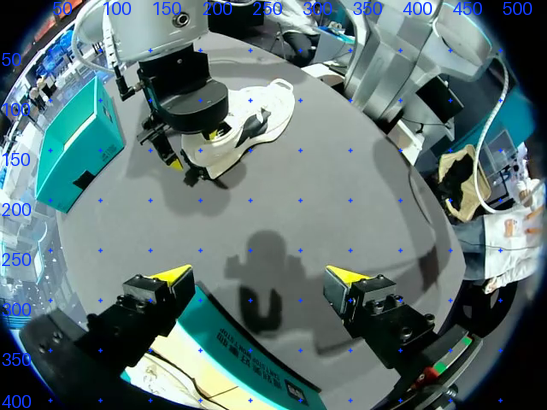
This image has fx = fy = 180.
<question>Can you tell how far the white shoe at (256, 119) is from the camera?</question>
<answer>approx. 31.3 centimeters</answer>
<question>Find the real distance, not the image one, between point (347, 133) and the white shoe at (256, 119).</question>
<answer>approx. 24.9 centimeters</answer>
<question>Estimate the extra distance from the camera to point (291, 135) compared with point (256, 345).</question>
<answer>approx. 13.7 centimeters</answer>
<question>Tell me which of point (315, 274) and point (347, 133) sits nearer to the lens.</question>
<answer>point (315, 274)</answer>
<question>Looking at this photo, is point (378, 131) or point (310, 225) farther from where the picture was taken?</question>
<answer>point (378, 131)</answer>
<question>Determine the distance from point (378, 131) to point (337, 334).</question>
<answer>approx. 53.0 centimeters</answer>
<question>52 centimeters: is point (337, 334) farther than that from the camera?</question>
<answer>no</answer>
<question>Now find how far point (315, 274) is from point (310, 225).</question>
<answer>approx. 9.2 centimeters</answer>
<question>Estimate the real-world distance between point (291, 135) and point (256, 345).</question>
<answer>approx. 44.5 centimeters</answer>
